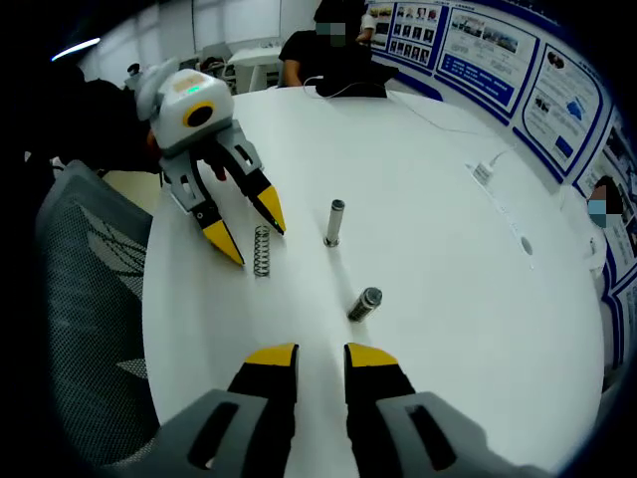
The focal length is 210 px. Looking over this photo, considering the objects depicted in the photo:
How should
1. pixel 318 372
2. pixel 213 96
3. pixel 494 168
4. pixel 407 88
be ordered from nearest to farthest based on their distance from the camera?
pixel 213 96, pixel 318 372, pixel 494 168, pixel 407 88

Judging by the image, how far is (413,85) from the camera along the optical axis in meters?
1.99

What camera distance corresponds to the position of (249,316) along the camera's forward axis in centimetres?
17.5

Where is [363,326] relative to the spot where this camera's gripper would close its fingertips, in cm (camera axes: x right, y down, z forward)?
(3.4, 1.0, 5.3)

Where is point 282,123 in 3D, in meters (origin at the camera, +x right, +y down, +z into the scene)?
(-0.078, -0.243, 0.362)

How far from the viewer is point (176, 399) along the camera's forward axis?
4.73 inches

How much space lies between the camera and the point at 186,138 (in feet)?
0.44

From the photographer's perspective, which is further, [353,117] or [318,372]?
[353,117]

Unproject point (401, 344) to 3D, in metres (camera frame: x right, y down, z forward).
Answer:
(0.074, 0.090, 0.170)

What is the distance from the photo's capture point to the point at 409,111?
0.48 meters

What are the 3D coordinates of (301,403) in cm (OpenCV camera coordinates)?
(-1.7, 13.0, 13.8)

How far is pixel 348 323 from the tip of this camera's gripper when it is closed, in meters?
0.06

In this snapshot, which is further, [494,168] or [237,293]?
[494,168]

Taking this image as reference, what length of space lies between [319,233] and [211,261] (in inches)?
4.76

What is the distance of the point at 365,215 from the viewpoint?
247 millimetres

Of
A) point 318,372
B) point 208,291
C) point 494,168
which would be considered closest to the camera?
point 318,372

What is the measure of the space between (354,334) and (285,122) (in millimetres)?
391

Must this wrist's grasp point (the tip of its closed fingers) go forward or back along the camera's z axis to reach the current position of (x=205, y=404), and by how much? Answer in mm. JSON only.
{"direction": "back", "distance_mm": 77}

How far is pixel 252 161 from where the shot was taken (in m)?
0.18

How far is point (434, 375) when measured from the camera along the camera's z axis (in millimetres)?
153

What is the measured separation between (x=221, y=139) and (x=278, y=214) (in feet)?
0.32

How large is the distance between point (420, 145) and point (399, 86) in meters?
2.95

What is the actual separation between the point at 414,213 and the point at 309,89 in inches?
20.77

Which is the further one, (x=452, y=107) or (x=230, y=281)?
(x=452, y=107)

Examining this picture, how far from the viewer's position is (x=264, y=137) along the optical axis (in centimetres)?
32.9

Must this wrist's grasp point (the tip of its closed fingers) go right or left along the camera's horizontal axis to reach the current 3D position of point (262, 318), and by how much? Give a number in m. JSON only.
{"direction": "left", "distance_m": 0.057}

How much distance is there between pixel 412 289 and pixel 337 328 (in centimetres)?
8.8
